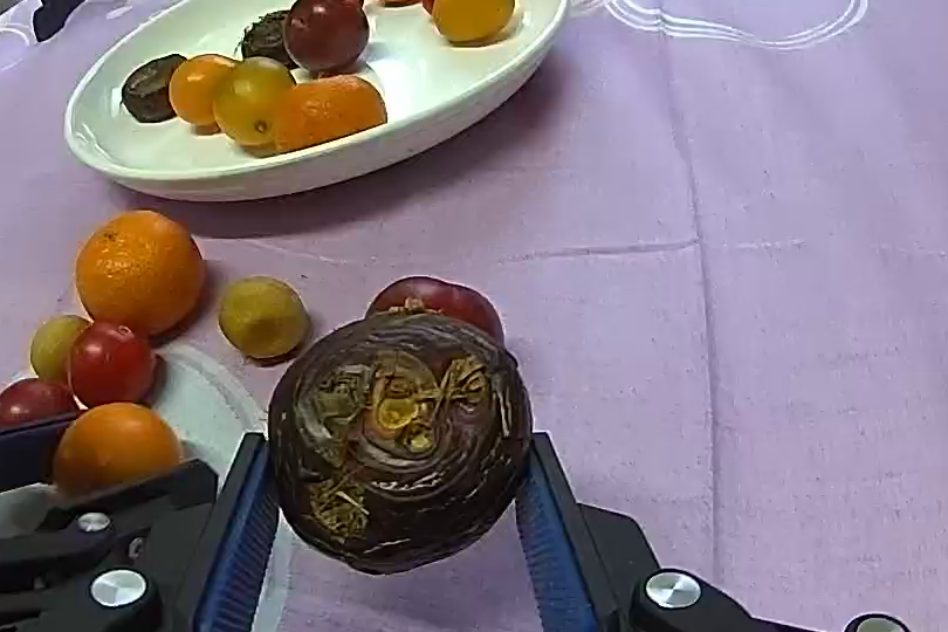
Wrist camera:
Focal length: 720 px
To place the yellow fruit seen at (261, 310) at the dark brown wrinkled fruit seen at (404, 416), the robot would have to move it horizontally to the right in the image.
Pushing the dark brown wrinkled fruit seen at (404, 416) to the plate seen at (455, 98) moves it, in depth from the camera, farther
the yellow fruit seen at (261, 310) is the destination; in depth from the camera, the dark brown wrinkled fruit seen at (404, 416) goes farther
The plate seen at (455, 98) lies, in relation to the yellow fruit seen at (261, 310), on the right side of it in the image.
